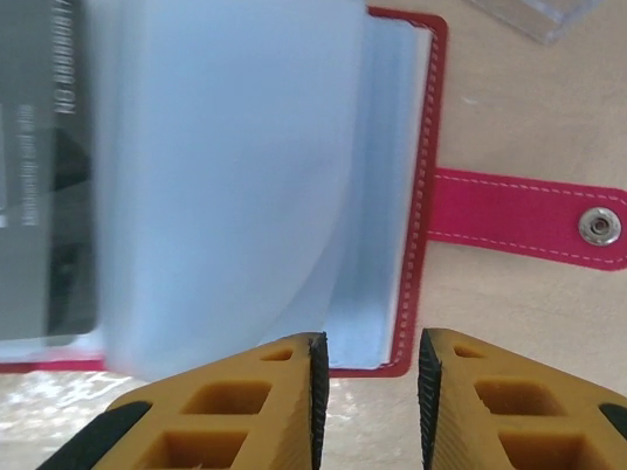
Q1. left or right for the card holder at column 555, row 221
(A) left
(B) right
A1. B

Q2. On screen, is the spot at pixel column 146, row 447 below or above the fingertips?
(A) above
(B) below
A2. B

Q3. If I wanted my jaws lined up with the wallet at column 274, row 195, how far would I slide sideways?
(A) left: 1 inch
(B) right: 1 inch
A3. A

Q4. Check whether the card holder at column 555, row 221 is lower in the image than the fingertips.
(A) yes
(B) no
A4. B

